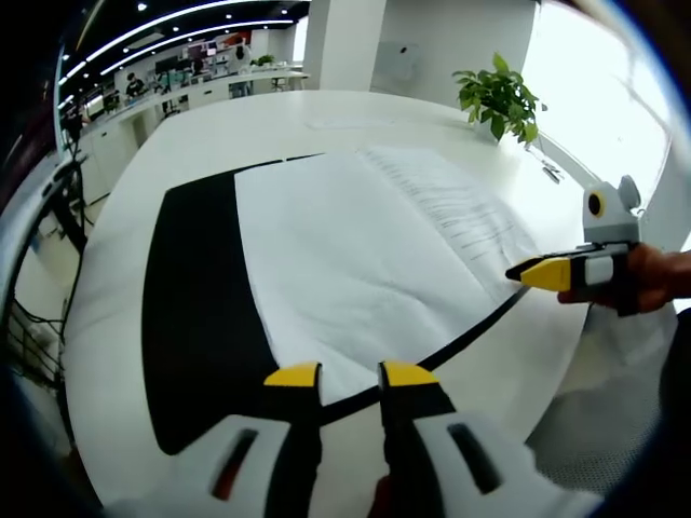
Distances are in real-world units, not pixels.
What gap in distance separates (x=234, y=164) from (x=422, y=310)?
318 mm

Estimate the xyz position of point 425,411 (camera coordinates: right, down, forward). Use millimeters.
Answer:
(28, 55, 66)

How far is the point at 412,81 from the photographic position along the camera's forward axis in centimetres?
229.1

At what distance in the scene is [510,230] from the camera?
0.254 m

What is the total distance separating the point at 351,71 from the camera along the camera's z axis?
2.101 m

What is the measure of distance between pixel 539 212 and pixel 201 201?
0.591 m

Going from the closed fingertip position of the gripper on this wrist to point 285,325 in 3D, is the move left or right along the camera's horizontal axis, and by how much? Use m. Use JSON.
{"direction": "left", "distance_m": 0.047}

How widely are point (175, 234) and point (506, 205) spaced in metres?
0.464

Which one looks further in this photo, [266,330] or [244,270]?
[244,270]

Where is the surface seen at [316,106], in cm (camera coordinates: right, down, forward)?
(-9.4, -46.1, 57.0)

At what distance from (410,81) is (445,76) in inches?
22.29

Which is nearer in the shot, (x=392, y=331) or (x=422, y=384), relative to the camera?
(x=422, y=384)

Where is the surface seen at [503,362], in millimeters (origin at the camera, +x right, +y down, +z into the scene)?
(133, 88, 146)

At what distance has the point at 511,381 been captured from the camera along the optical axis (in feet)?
0.441

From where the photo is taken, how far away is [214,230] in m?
0.202

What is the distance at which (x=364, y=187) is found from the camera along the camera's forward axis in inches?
10.42

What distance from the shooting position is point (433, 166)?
1.112 ft

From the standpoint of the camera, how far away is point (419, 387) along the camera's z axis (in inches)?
3.18

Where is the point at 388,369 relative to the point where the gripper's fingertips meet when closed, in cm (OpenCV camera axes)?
(1.5, -0.7, -1.9)

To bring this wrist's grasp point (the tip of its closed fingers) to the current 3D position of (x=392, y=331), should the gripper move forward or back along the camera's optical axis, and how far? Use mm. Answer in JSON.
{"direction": "forward", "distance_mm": 39}

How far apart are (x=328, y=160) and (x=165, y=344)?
298 mm

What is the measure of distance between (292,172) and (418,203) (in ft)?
0.544

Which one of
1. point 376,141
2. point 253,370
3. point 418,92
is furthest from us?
point 418,92

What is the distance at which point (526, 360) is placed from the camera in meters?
0.146

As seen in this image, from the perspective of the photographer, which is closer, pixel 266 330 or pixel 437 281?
pixel 266 330

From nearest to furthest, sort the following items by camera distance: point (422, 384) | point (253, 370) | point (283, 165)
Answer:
point (422, 384), point (253, 370), point (283, 165)

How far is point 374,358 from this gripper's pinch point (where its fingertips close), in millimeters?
30
